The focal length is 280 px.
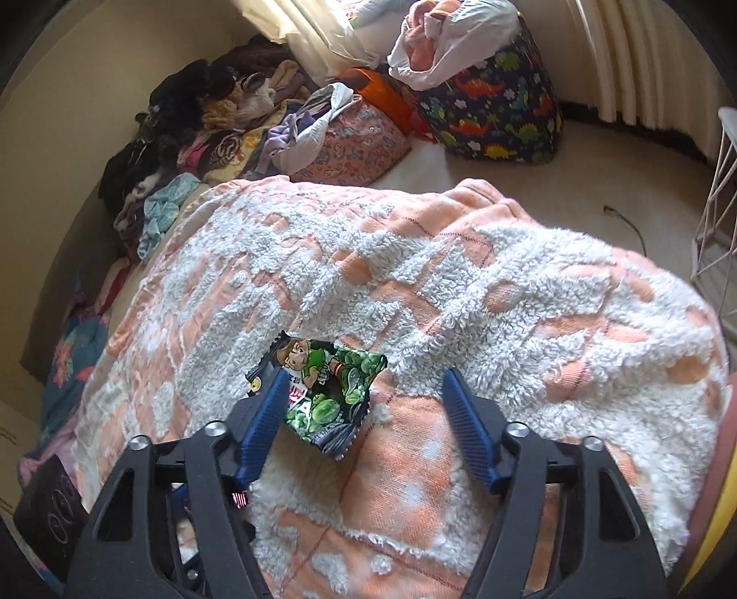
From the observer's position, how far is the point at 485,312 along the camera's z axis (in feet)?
0.379

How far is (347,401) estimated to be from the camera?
11.3 cm

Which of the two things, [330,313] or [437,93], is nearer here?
[330,313]

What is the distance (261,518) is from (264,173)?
4.566 ft

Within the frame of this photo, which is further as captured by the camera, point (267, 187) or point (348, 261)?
point (267, 187)

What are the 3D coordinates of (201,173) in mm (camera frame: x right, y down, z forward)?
(-856, -666, 1176)

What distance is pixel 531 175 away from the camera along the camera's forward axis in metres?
0.755

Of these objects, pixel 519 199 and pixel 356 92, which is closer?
pixel 519 199

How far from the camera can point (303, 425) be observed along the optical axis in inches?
4.23

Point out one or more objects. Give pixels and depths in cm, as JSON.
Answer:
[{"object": "green wrapper", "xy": [323, 392], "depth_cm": 12.0}, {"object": "dinosaur-print bag", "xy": [498, 109], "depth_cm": 62.6}]

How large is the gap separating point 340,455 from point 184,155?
5.208 feet

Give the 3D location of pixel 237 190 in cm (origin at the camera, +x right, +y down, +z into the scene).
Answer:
(-22.1, -19.2, 42.2)

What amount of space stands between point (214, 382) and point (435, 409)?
0.160 meters

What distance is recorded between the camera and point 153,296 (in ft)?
1.423

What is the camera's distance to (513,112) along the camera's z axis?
61.2 cm

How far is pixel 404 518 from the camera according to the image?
0.284 feet

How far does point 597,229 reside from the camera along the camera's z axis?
0.563 metres

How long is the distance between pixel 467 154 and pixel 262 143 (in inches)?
38.92
